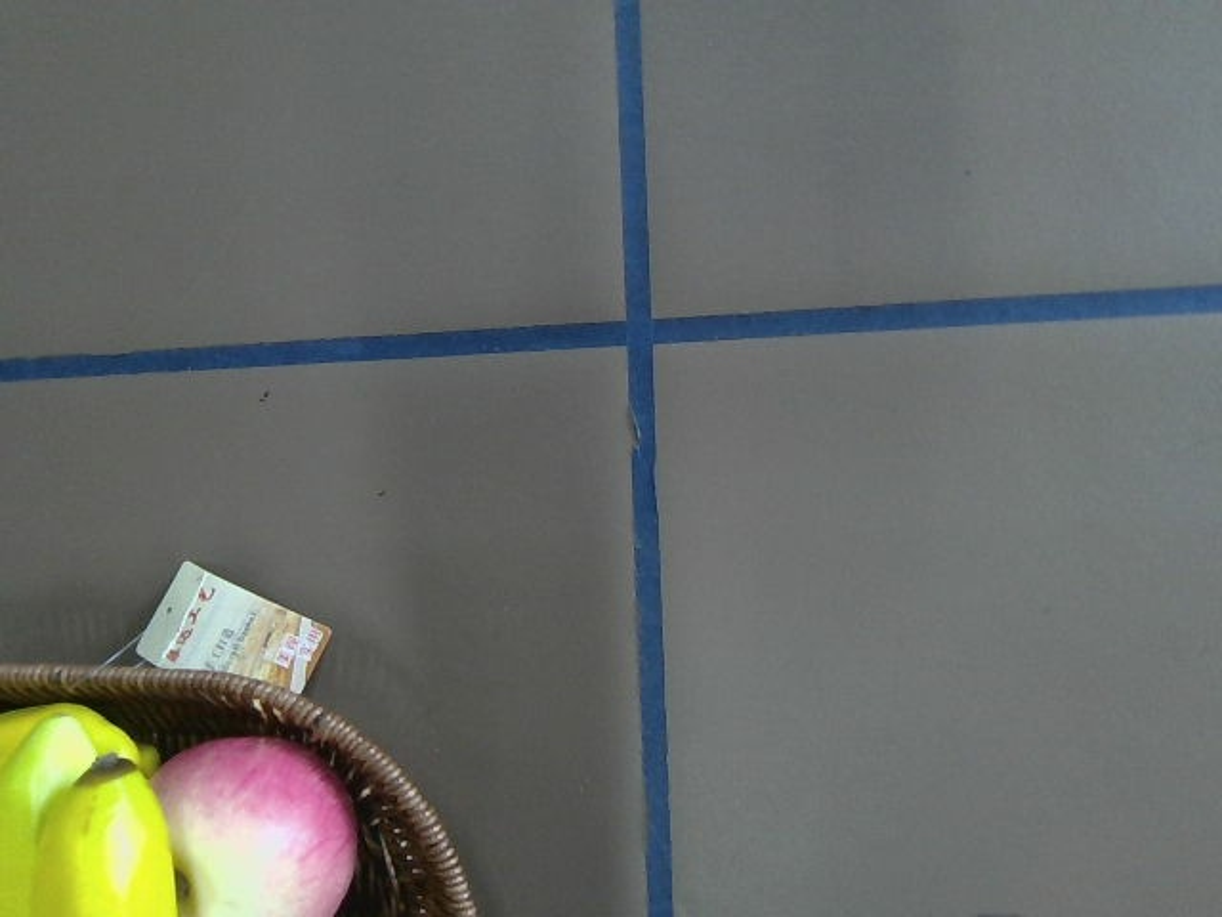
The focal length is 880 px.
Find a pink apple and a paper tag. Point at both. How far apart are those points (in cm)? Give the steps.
Pink apple: pixel (258, 831), depth ~ 29.9 cm
Paper tag: pixel (235, 633), depth ~ 36.5 cm
Offset in the image plane ~ 6.5 cm
Depth offset = 36.5 - 29.9 = 6.6 cm
Straight-line distance = sqrt(offset in the image plane**2 + depth offset**2) = sqrt(6.5**2 + 6.6**2) = 9.3 cm
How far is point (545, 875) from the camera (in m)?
0.361
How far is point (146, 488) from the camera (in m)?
0.381
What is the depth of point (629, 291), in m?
0.353
